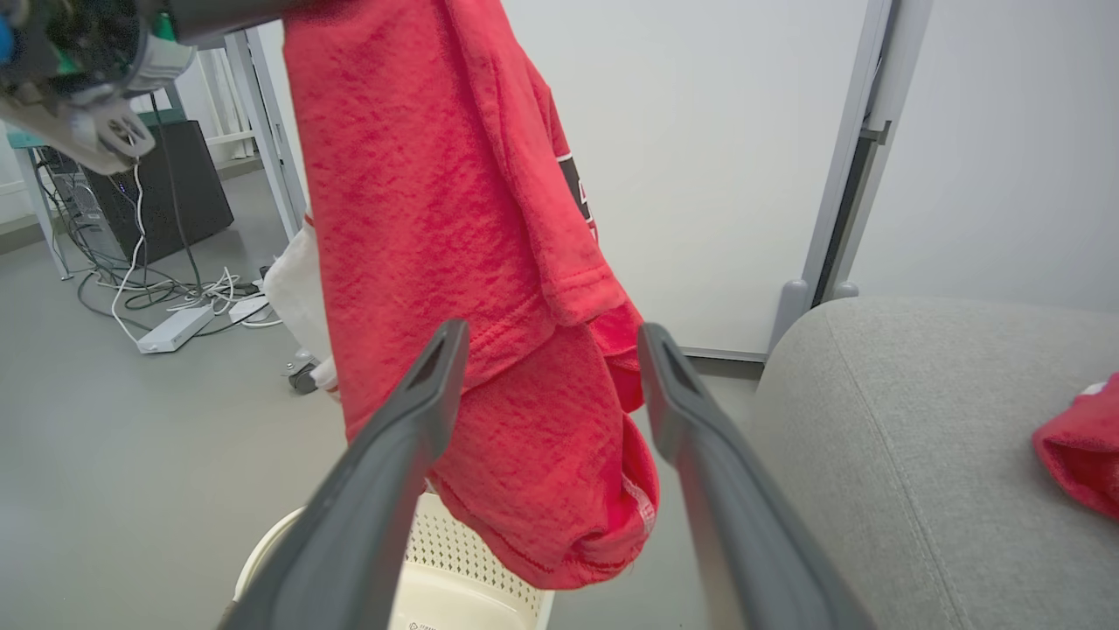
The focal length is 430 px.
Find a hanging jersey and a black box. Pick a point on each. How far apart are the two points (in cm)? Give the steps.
Hanging jersey: at (437, 220), depth ≈ 14.7 cm
Black box: at (189, 187), depth ≈ 171.1 cm
Difference across the image ≈ 154.6 cm
Depth difference = 171.1 - 14.7 = 156.4 cm
Straight-line distance = √(difference across the image² + depth difference²) = √(154.6² + 156.4²) = 219.9 cm
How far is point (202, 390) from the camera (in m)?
0.911
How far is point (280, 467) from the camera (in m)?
0.726
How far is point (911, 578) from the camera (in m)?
0.231
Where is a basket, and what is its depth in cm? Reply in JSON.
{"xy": [455, 560], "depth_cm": 52.7}
